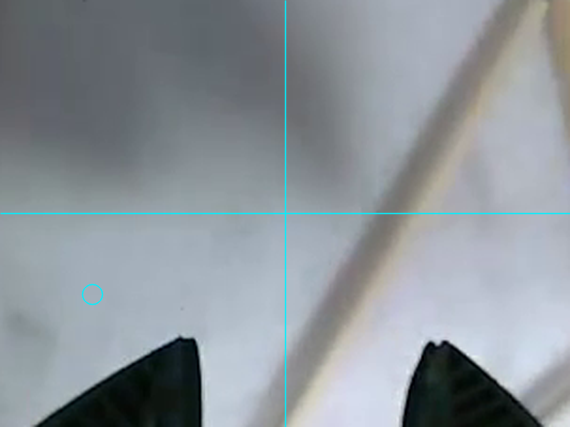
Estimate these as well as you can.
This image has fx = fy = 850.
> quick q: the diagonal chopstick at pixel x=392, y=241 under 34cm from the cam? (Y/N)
Y
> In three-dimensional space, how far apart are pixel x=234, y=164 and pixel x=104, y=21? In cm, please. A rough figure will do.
3
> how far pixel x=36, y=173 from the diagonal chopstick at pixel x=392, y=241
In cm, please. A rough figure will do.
6
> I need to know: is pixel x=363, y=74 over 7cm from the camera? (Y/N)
Y
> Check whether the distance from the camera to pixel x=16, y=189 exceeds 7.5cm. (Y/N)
Y
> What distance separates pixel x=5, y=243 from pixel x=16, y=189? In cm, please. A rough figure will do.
1
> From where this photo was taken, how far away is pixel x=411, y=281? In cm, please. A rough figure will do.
15
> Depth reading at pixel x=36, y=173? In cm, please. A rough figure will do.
15
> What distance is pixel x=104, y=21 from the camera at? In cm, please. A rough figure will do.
14
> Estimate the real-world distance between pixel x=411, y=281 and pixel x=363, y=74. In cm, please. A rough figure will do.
4
